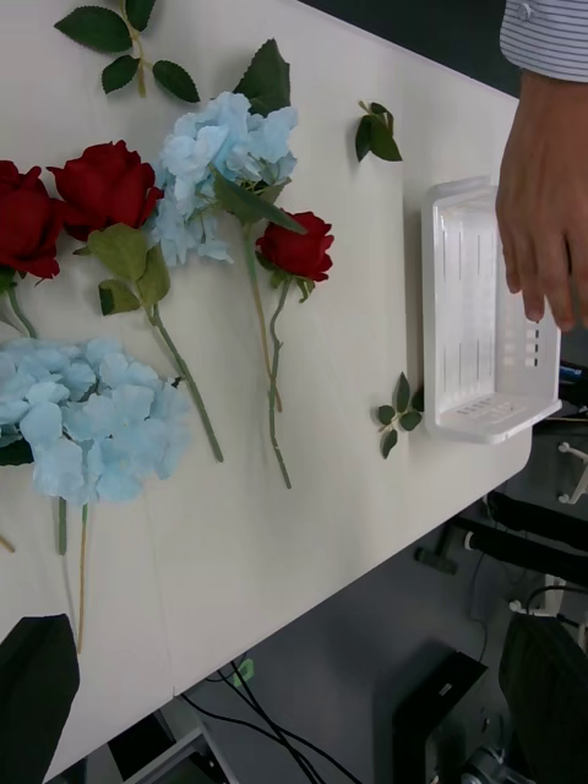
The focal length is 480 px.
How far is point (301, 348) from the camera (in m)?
0.58
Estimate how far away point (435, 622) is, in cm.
238.6
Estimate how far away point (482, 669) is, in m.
2.42
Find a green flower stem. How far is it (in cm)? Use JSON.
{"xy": [153, 316], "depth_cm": 44.6}
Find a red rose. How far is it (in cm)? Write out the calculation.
Location: (103, 186)
Edge pixels: (64, 200), (154, 176)
Apparent span = √((154 − 64)² + (200 − 176)²) = 93 px
Actual span ≈ 7.2 cm
Depth = focal length × actual span / apparent span = 480 × 7.2 / 93 = 37.2 cm
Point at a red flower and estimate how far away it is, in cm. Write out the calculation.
Location: (30, 224)
Edge pixels: (30, 169), (30, 272)
Apparent span = 272 − 169 = 103 px
Actual span ≈ 6.9 cm
Depth = focal length × actual span / apparent span = 480 × 6.9 / 103 = 32.2 cm
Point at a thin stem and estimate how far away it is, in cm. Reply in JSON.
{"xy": [33, 333], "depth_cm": 38.4}
